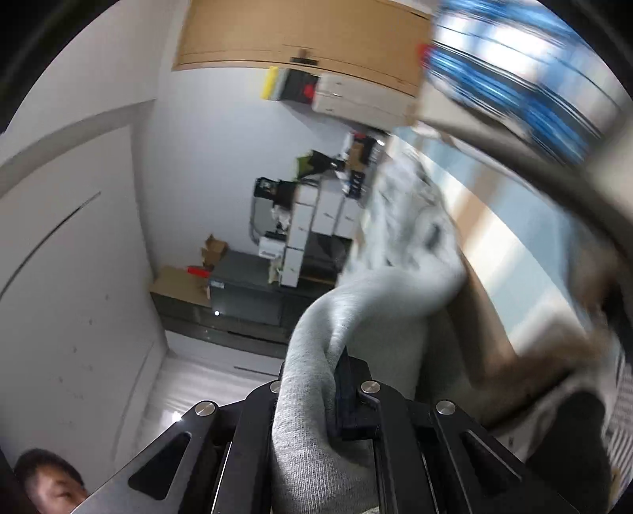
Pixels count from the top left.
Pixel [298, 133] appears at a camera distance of six feet.
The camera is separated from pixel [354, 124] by five feet.
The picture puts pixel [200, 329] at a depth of nine feet.
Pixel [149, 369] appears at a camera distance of nine feet.
